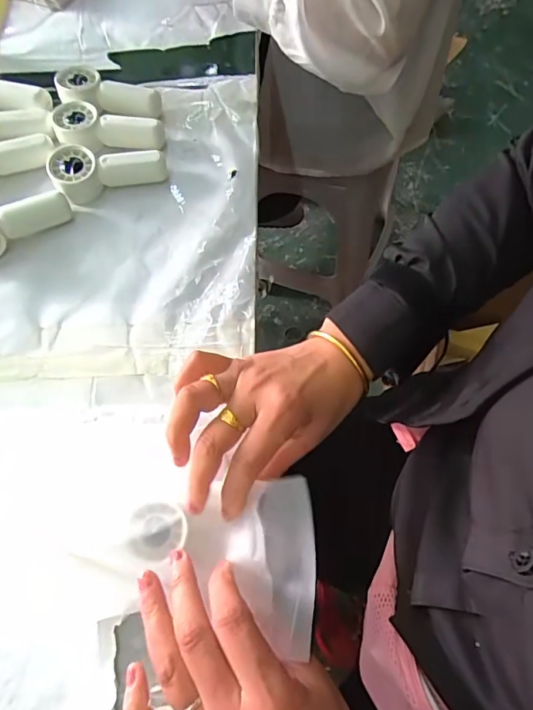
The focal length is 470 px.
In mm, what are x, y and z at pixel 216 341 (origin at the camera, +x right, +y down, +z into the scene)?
(-44, -12, 414)

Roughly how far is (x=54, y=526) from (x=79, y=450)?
5.8 cm

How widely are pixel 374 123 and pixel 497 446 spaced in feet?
2.14

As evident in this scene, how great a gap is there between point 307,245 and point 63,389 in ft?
3.40

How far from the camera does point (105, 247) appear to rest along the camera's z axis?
1.490 ft

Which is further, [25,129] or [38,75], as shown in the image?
[38,75]

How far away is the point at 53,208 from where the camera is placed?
45.3 centimetres

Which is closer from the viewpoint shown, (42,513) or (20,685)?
(20,685)

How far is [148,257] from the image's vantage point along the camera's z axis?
0.45 m

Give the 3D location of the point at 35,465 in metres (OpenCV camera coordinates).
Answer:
(-0.186, 0.089, 0.378)

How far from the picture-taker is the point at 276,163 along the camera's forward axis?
82.5cm

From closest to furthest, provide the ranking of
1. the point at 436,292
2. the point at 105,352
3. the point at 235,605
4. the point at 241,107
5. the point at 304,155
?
the point at 235,605
the point at 436,292
the point at 105,352
the point at 241,107
the point at 304,155

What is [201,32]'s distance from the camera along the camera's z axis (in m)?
0.58

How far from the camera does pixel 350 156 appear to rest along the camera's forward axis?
2.591ft

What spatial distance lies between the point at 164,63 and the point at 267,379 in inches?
18.68

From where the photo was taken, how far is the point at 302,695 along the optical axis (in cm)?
24.8

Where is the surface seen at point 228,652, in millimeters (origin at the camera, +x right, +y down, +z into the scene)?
(-20, 158, 250)

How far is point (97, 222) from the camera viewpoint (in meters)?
0.47

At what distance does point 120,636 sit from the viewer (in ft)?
1.06

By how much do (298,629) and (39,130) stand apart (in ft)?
1.70

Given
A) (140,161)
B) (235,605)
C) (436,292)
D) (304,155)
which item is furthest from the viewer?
(304,155)

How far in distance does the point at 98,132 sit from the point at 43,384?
26.8cm

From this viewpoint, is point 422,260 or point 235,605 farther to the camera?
point 422,260
